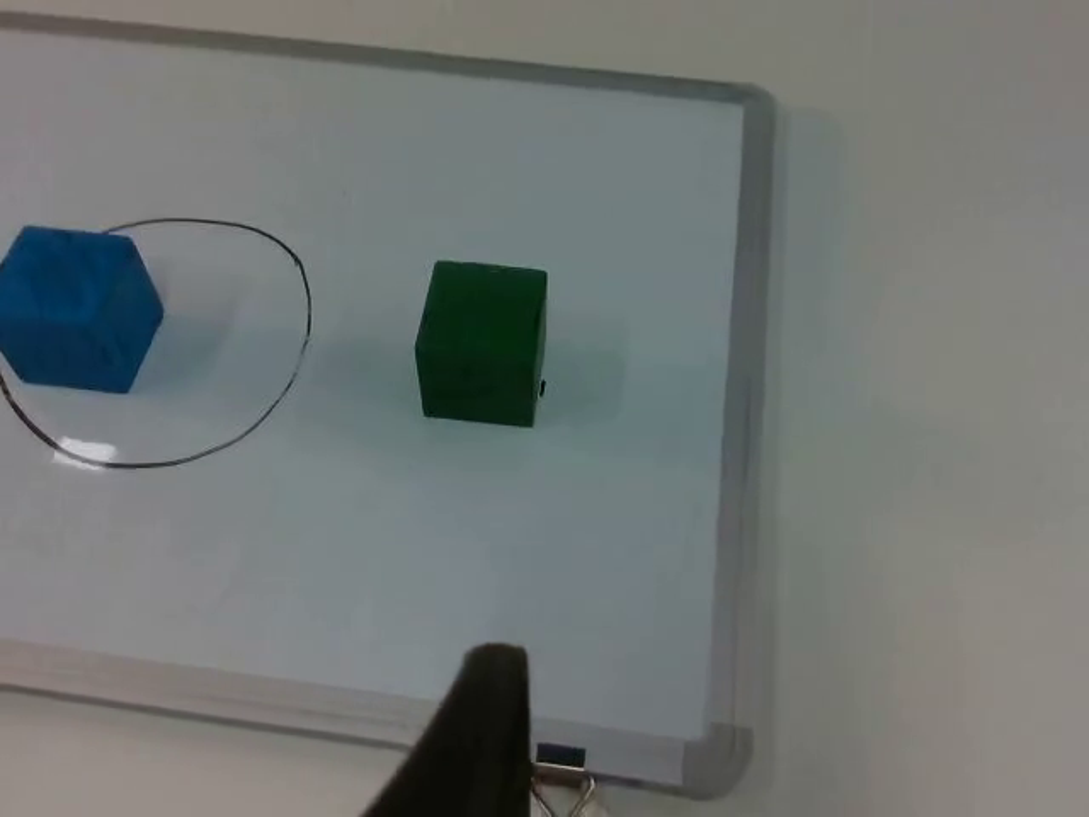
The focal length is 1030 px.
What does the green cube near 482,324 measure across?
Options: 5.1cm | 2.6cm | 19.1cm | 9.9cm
5.1cm
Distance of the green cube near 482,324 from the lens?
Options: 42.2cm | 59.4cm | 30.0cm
42.2cm
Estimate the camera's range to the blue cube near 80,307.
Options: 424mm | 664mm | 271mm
424mm
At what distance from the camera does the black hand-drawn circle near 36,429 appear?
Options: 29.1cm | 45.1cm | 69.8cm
45.1cm
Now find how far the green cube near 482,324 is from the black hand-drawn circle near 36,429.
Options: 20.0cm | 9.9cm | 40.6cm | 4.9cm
20.0cm
